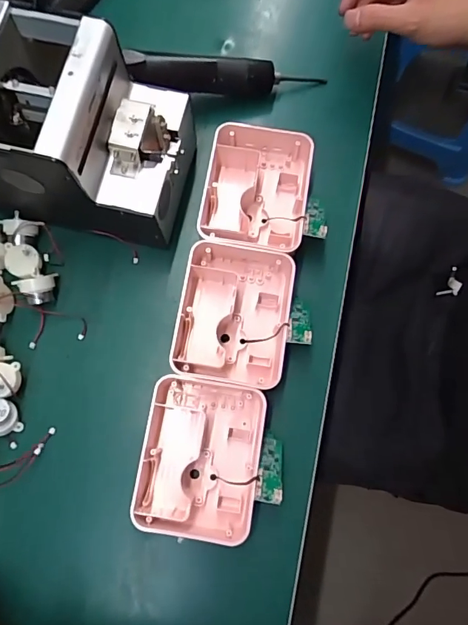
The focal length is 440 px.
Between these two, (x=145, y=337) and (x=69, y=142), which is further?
(x=145, y=337)

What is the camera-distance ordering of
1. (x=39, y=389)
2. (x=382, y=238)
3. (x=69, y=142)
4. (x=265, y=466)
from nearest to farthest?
1. (x=69, y=142)
2. (x=265, y=466)
3. (x=39, y=389)
4. (x=382, y=238)

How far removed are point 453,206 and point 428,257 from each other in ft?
0.287

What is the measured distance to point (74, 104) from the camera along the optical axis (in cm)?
32.8

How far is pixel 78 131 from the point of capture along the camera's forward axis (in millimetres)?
330

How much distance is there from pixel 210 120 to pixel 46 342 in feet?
0.982

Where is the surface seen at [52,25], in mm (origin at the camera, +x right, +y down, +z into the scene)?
(-145, -229, 351)

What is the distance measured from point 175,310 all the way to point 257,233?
115 millimetres

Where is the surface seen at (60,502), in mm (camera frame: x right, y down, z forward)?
(-158, 173, 400)

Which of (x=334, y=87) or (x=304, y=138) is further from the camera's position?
(x=334, y=87)

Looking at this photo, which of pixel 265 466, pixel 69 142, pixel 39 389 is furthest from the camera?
pixel 39 389

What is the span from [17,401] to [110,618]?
20.7cm

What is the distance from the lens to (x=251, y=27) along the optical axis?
0.518 m

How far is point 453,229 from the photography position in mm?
551

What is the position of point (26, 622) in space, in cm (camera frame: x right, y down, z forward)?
(-16.9, 25.2, 35.8)

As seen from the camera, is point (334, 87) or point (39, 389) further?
point (334, 87)

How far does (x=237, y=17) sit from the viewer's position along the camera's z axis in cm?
52.0

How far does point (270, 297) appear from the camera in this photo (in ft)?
1.395

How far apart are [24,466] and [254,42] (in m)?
0.515

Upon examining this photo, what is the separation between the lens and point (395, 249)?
539 mm

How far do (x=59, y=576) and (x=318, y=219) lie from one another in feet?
1.304

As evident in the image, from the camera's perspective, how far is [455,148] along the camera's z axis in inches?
42.55

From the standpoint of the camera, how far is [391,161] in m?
1.171
